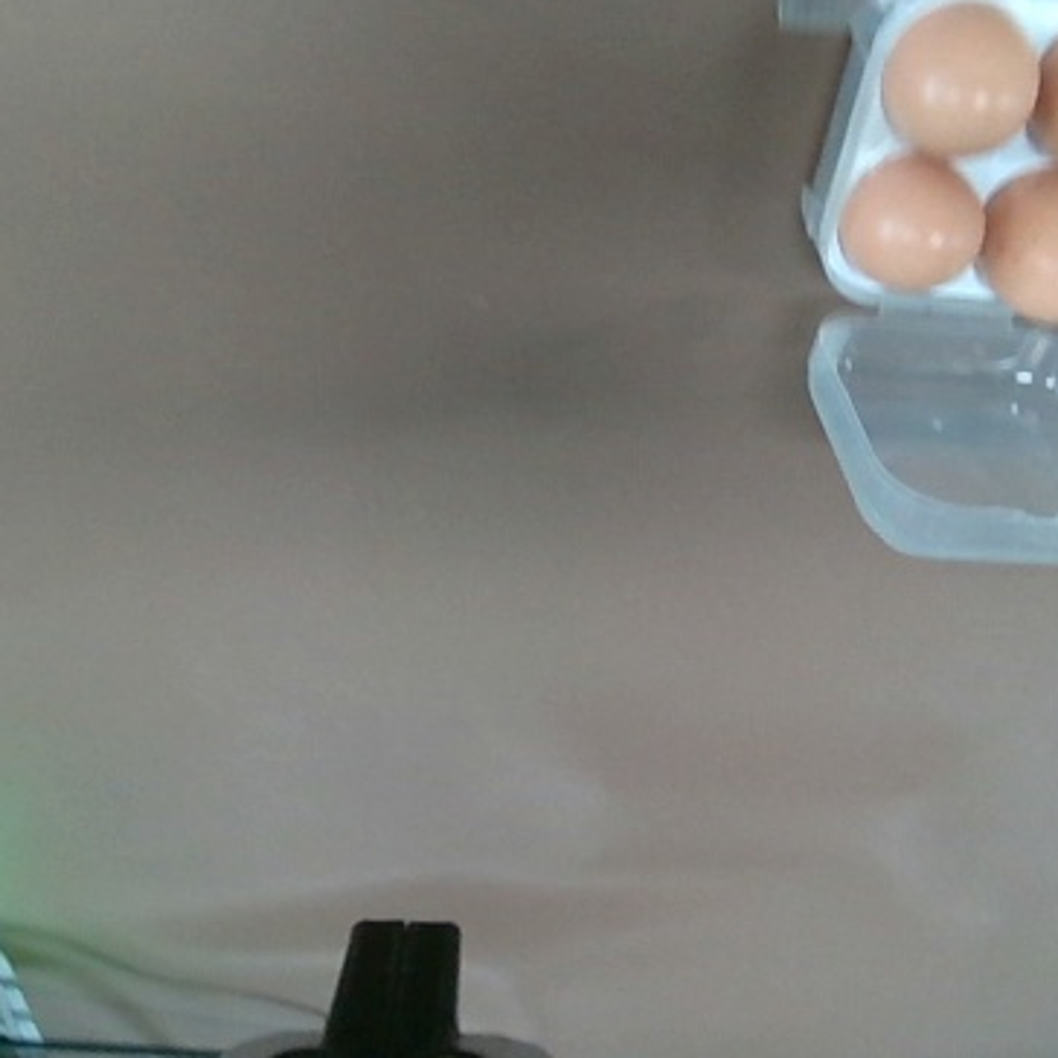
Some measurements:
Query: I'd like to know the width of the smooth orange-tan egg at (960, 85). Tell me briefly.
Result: Around 4.4 cm, I'd say.
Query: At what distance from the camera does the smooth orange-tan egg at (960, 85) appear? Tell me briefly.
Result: Somewhere near 32.4 cm.
